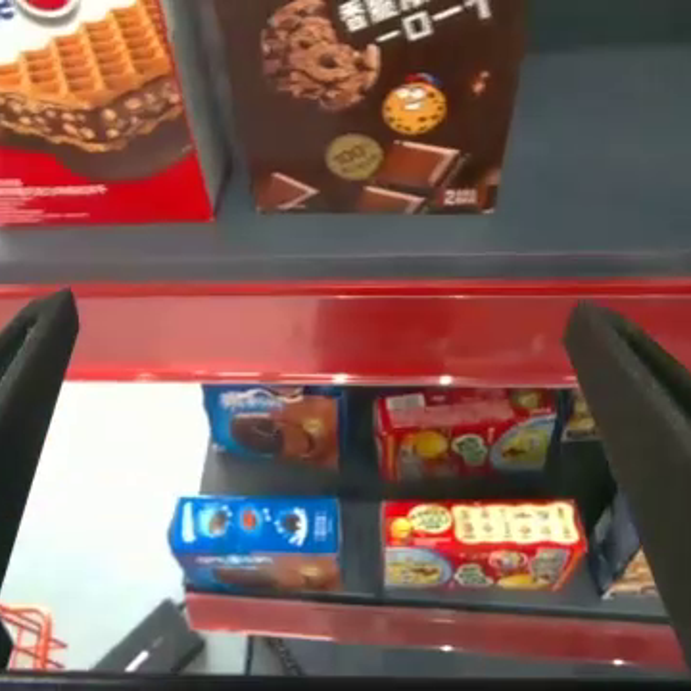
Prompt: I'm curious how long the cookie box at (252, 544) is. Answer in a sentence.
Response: That's around 13.1 cm.

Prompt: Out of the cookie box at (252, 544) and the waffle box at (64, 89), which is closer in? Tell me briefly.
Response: Going with the waffle box.

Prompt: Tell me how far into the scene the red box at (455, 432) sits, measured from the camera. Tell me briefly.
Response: 52.0 cm.

